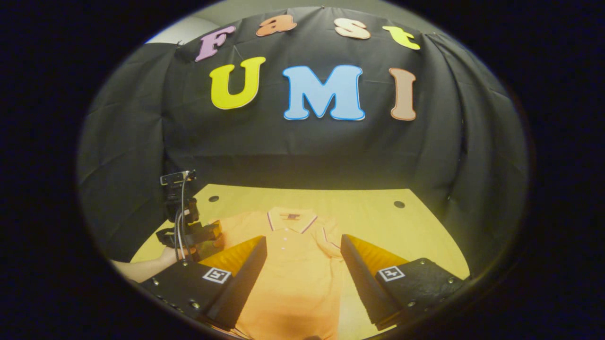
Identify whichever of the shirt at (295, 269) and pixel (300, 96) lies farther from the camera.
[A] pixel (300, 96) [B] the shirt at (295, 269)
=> A
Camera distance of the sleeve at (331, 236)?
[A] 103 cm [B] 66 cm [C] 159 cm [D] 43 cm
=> D
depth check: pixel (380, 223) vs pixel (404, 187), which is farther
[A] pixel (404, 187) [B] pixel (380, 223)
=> A
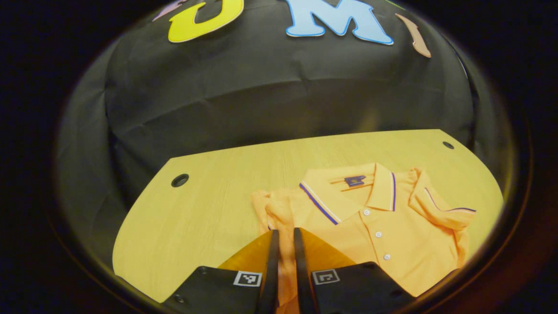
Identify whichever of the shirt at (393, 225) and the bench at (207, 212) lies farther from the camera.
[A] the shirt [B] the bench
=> B
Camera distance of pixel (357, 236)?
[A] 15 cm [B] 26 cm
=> A
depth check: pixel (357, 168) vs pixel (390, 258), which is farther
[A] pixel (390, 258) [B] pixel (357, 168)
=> B
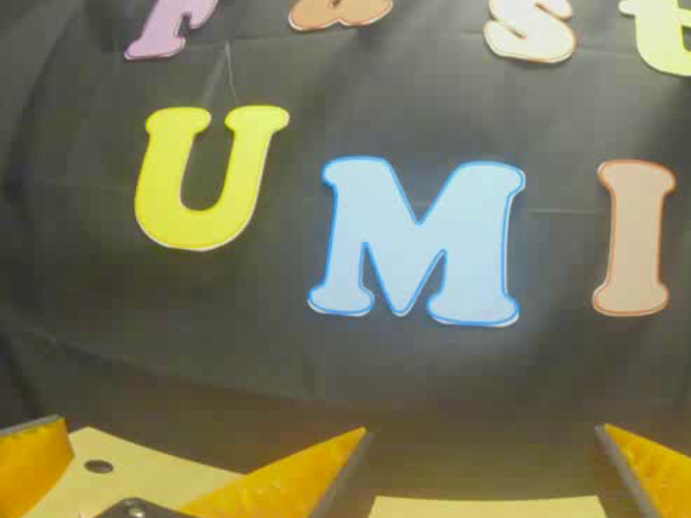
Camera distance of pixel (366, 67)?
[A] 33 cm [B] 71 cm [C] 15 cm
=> B
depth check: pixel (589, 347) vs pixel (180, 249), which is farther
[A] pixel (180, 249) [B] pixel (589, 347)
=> A
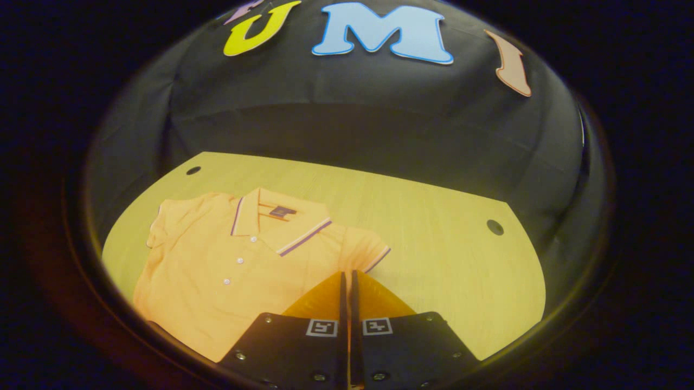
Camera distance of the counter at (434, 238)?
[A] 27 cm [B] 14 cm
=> A
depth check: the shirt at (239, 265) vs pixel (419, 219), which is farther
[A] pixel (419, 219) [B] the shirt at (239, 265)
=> A
